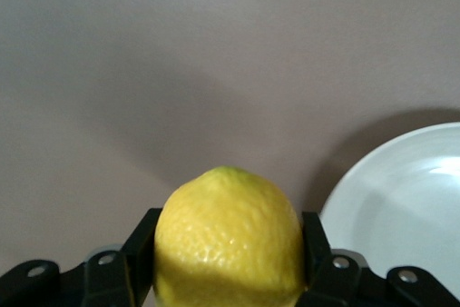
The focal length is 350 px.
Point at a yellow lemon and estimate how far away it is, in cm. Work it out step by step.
Position in the image: (229, 241)
Endpoints: (154, 242), (302, 242)
Size in pixels = 302 − 154 = 148 px
Physical size ≈ 5.6 cm
Depth = focal length × physical size / size in pixels = 350 × 5.6 / 148 = 13.2 cm
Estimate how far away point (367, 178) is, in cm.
25.2
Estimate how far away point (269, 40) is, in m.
0.263
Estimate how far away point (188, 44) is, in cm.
27.2
